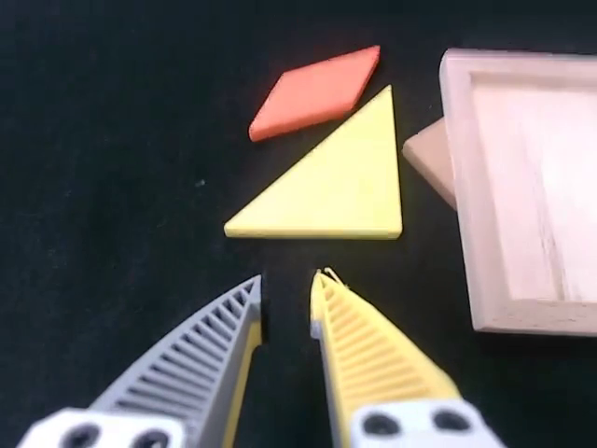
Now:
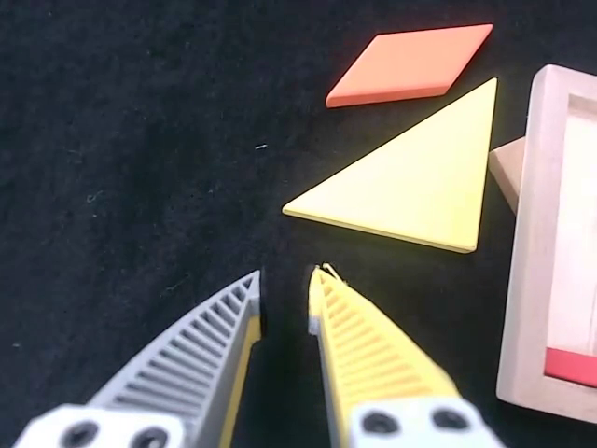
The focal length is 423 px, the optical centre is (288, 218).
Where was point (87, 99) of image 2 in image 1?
[39, 168]
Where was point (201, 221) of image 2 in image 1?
[153, 253]
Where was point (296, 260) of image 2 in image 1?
[244, 271]
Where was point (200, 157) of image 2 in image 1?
[145, 198]
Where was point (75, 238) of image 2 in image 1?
[42, 289]
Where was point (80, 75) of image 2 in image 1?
[31, 149]
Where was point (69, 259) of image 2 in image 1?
[39, 309]
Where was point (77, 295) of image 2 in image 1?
[50, 339]
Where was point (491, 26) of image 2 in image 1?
[379, 47]
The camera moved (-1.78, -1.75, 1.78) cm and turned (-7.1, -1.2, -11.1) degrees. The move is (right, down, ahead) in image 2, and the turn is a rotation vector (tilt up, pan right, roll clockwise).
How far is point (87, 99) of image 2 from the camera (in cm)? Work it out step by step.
Same point in image 1: (39, 168)
Lens distortion: small
With the camera's turn undone = (39, 168) rotated by (7.1, 1.2, 11.1) degrees = (63, 67)
Shift in y = 67 − 99 = -32 px
Pixels from centre = 67 − 218 = -151 px
Depth = (focal length × move down − pixels from centre × move ahead) / shift = (423 × (-1.75) − (-151) × 1.78) / (-32) = (-740.25 − (-268.78)) / (-32) = -471.47 / (-32) = 14.7 cm
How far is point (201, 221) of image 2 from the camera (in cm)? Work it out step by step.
Same point in image 1: (153, 253)
Lens distortion: small
With the camera's turn undone = (153, 253) rotated by (7.1, 1.2, 11.1) degrees = (163, 175)
Shift in y = 175 − 221 = -46 px
Pixels from centre = 175 − 218 = -43 px
Depth = (focal length × move down − pixels from centre × move ahead) / shift = (423 × (-1.75) − (-43) × 1.78) / (-46) = (-740.25 − (-76.54)) / (-46) = -663.71 / (-46) = 14.4 cm
